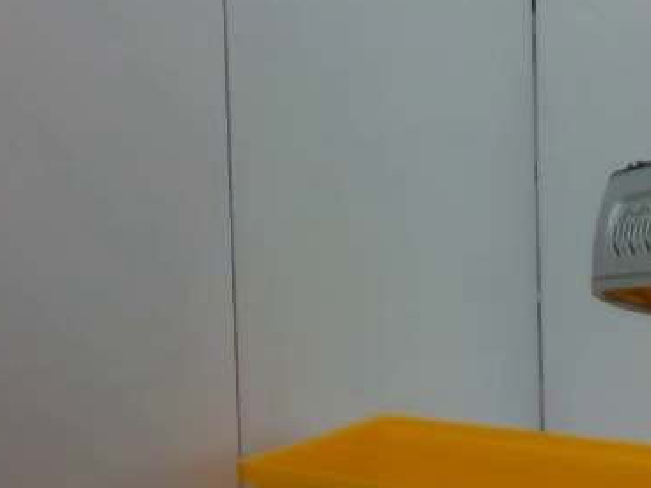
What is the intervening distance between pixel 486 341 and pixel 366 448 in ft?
0.935

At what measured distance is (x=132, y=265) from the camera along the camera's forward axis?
0.549 m

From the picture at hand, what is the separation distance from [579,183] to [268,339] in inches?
15.35

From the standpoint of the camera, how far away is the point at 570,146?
93.1cm

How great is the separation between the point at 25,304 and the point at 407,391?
0.355 metres

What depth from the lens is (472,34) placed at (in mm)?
860

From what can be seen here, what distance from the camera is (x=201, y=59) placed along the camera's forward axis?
59.6cm

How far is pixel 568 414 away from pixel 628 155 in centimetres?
22.3

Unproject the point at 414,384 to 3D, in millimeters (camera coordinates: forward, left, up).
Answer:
(785, -63, -101)

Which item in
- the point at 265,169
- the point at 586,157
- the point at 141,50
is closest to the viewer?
the point at 141,50

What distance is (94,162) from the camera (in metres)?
0.529

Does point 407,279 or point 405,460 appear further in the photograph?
point 407,279

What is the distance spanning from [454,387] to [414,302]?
91 mm

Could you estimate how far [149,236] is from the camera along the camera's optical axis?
561mm

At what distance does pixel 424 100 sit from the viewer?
0.800 m

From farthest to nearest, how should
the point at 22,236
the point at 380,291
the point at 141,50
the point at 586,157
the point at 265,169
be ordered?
the point at 586,157, the point at 380,291, the point at 265,169, the point at 141,50, the point at 22,236

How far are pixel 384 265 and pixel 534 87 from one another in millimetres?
282

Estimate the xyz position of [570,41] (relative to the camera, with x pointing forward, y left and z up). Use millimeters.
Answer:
(927, -201, 168)

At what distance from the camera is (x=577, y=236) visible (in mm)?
932

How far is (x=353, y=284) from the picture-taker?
722 mm

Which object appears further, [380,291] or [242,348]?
[380,291]

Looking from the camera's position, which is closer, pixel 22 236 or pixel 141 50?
pixel 22 236

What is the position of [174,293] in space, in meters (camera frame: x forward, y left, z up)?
(0.576, 0.081, -0.027)
